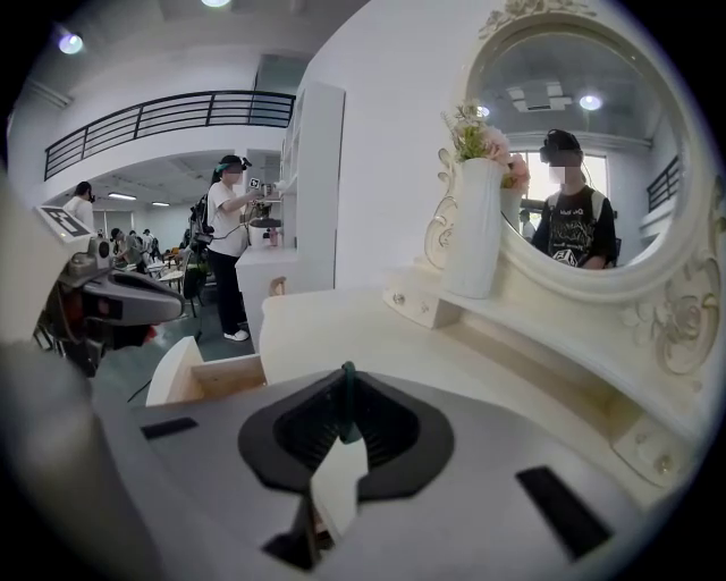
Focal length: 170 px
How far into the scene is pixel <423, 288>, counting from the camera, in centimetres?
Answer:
Looks like 32.5 centimetres.
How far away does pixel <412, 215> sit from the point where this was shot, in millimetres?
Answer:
Pixel <412, 215> sits about 486 millimetres away.
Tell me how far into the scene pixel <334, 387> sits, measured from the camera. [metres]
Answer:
Close to 0.091 metres.
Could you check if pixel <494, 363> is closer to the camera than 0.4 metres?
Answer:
Yep
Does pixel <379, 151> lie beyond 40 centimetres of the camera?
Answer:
Yep
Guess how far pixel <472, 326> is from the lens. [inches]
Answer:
Close to 13.5 inches.
